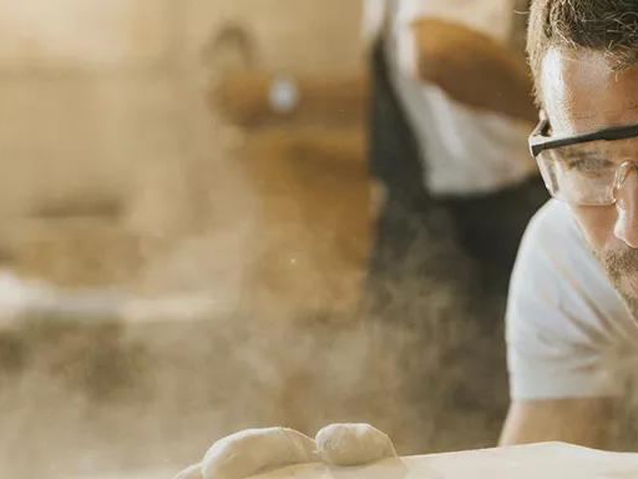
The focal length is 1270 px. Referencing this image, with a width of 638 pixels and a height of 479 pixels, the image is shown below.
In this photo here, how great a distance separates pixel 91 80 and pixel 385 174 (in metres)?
3.58

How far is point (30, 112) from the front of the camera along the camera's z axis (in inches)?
203

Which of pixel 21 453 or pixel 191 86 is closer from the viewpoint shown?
pixel 21 453

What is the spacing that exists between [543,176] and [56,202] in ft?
13.6

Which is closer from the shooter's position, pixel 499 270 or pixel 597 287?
pixel 597 287

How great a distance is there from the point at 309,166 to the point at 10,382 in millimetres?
866

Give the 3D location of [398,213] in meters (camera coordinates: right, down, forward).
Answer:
(0.11, -0.04, 1.81)

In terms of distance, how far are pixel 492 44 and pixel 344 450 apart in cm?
52

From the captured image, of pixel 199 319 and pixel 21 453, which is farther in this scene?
pixel 199 319

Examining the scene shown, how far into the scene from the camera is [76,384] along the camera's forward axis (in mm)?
2532

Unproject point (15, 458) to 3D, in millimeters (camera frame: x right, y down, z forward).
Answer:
(-435, 314, 1846)

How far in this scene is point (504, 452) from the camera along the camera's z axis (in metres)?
1.22

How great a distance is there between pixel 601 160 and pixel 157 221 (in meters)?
3.98

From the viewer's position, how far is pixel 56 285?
3546 millimetres

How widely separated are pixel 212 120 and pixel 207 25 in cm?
50

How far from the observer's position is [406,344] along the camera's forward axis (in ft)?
5.84

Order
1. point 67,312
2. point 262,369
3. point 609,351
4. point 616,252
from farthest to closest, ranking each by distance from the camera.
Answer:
point 67,312 → point 262,369 → point 609,351 → point 616,252

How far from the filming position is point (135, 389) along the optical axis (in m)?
2.40

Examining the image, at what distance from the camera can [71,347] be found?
325 centimetres

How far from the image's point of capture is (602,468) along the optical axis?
1143 millimetres

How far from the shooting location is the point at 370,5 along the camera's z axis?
6.39 ft

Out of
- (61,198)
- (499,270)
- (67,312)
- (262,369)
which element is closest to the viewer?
(499,270)

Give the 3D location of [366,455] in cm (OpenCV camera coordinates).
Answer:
(4, 19, 114)
